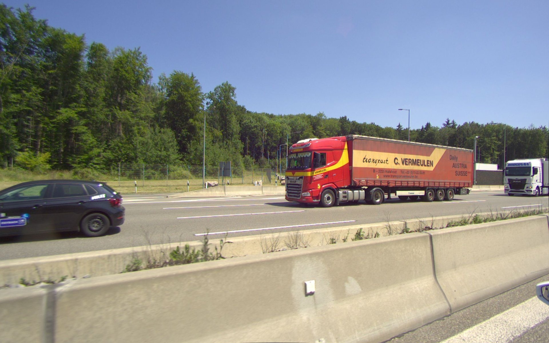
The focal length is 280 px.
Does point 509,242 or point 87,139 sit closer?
point 509,242

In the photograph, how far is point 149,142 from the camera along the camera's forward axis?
139ft

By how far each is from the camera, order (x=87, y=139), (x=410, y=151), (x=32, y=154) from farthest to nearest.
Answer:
(x=87, y=139) > (x=32, y=154) > (x=410, y=151)

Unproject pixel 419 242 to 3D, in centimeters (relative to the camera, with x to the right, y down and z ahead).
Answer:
(162, 75, 321)

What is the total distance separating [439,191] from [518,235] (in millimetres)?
18836

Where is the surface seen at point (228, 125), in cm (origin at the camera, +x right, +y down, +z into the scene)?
(-1244, -1187, 7242)

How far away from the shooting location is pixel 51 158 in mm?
43073

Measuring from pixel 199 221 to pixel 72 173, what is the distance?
118 ft

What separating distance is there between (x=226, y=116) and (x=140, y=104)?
1162 inches

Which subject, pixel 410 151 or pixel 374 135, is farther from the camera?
pixel 410 151

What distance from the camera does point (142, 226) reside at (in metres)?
8.43

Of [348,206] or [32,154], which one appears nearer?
[348,206]

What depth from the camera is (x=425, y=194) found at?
932 inches

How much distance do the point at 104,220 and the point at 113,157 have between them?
38720mm

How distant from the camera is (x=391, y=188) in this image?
1822 cm

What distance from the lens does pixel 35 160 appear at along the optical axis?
39868 mm

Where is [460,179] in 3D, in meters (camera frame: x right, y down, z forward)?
(14.69, 0.48, 22.50)

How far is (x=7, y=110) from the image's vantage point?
133 feet

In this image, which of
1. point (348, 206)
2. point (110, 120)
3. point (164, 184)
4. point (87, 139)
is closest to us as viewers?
point (348, 206)

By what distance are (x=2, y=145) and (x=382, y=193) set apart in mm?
50887

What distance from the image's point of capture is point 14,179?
29666 millimetres

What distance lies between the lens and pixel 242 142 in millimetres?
75202

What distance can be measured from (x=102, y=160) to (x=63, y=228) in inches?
1588
